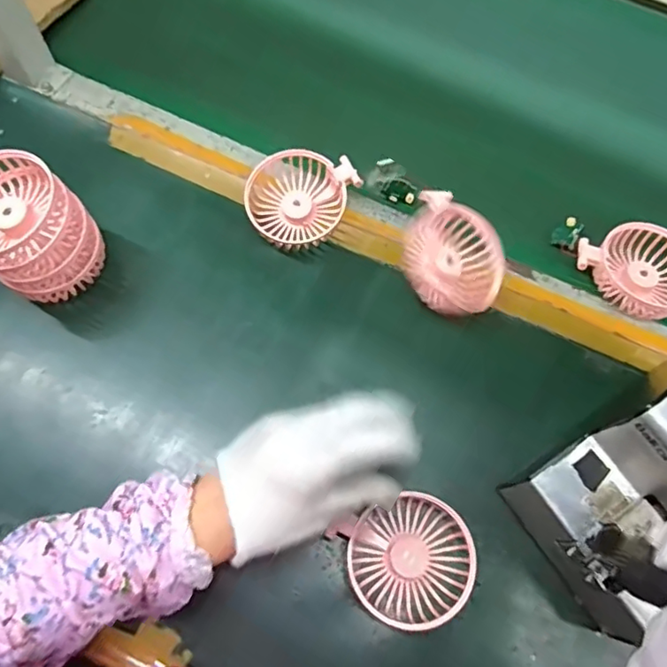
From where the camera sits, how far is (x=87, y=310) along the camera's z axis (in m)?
0.507

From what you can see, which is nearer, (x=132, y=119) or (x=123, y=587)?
(x=123, y=587)

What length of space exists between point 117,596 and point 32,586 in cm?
4.7

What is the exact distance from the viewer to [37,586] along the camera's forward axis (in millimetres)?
325

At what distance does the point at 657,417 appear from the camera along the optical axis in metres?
0.323

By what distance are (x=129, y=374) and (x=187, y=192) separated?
7.60 inches

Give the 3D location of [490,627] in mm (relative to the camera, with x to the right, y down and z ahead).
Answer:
(114, 214, 411)

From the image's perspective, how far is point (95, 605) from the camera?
333mm

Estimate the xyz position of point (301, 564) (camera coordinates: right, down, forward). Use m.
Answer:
(-0.024, 0.175, 0.428)

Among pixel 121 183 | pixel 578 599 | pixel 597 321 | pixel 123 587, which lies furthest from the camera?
pixel 121 183

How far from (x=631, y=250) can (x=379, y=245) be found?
22.7 centimetres

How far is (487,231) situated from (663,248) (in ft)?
0.522

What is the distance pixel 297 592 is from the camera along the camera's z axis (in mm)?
421

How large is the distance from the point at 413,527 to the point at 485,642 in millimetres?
92

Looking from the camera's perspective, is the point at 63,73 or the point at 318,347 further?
the point at 63,73

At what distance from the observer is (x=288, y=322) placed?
0.502 m

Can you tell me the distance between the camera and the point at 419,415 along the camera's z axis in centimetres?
47.2

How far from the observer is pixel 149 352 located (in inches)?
19.44

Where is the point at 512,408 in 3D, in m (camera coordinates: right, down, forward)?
(0.147, 0.061, 0.465)

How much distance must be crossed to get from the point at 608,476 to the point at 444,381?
145 mm

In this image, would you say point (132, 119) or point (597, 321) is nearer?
point (597, 321)

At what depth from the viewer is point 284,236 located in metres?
0.520

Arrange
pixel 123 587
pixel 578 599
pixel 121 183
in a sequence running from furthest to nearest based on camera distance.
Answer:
pixel 121 183, pixel 578 599, pixel 123 587
